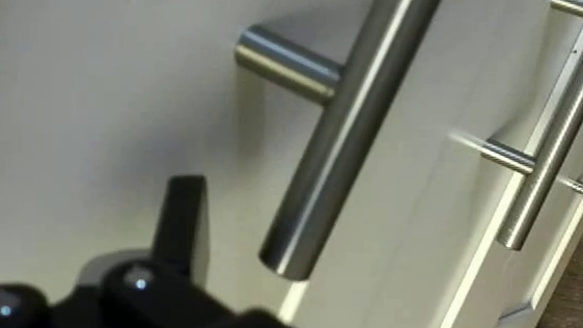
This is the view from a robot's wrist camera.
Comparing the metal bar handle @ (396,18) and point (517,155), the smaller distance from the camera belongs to the metal bar handle @ (396,18).
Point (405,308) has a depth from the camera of 14.3 in.
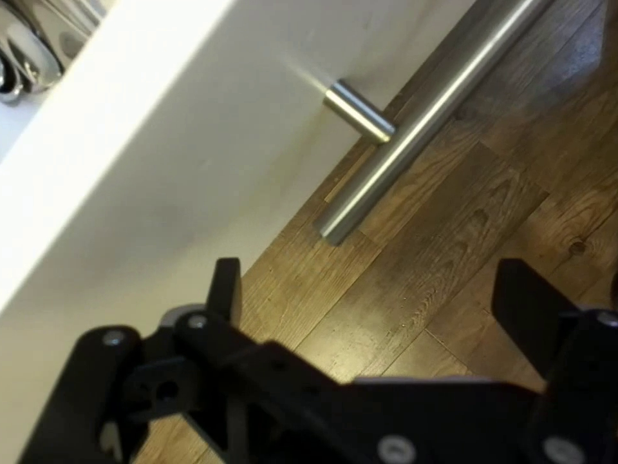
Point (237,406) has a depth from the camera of 3.7 in.
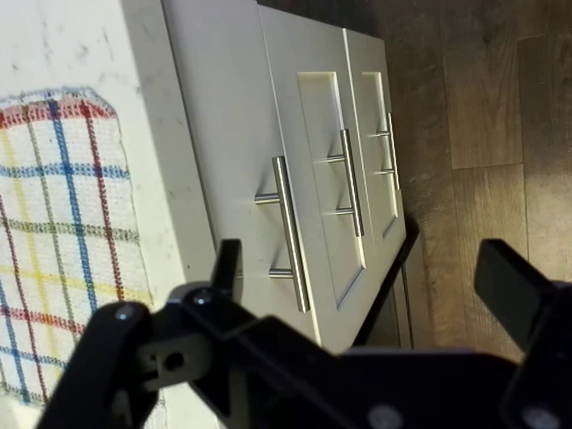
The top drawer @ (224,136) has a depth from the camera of 14.6 in.
